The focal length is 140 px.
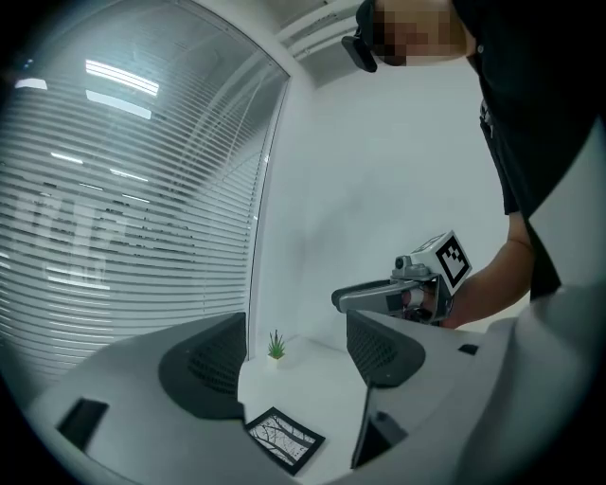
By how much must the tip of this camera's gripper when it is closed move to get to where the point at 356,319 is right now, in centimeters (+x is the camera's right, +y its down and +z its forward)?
(2.4, -0.8, -3.5)

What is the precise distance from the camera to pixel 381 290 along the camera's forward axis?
0.154m

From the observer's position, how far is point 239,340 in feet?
0.243

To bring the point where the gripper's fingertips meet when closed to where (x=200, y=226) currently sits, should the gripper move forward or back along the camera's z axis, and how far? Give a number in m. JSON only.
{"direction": "forward", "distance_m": 0.263}

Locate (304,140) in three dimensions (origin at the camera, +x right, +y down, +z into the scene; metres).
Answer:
(0.018, -0.629, 0.771)

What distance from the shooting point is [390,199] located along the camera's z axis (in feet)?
1.770

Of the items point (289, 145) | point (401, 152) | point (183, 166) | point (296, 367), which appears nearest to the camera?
point (183, 166)

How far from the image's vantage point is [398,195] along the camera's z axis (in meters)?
0.521

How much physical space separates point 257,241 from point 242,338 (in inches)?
18.24

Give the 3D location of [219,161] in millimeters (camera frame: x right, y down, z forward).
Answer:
(-279, -275, 407)

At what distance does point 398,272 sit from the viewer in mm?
208

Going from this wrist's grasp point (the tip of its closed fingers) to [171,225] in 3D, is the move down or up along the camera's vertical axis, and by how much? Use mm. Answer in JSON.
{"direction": "up", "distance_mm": 98}

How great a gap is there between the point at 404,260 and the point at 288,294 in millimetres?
538

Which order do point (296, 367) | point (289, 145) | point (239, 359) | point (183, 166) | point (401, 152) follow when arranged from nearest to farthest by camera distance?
point (239, 359) → point (183, 166) → point (296, 367) → point (401, 152) → point (289, 145)

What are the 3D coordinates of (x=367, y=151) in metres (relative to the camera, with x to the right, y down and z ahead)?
(0.338, -0.467, 0.617)

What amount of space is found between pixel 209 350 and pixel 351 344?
84 mm

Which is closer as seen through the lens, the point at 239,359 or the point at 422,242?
the point at 239,359

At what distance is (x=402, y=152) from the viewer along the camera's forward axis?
0.515 meters

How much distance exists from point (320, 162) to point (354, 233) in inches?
18.86

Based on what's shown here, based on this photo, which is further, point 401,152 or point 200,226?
point 401,152

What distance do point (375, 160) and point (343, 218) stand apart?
33.2 centimetres

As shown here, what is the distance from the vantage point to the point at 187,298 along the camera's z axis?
0.333m

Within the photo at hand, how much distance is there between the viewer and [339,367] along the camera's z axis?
0.433 m

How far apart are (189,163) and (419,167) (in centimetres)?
86.2

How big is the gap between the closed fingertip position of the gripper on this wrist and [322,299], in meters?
0.597

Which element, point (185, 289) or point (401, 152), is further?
point (401, 152)

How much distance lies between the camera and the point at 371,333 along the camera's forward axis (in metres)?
0.061
